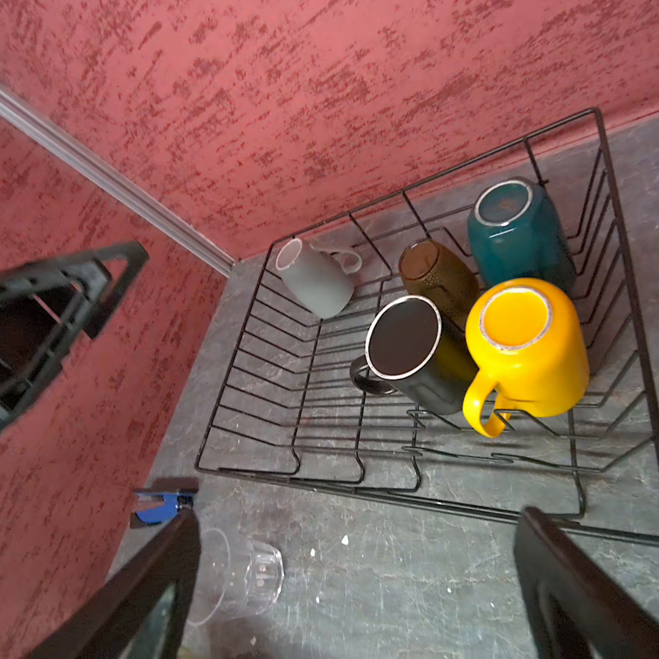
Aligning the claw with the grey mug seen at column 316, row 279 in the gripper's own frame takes 44 mm to the left and 99 mm down.
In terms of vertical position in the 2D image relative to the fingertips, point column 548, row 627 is further down.
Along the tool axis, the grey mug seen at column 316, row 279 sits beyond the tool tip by 429 mm.
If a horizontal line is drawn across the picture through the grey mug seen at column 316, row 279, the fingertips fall below it.
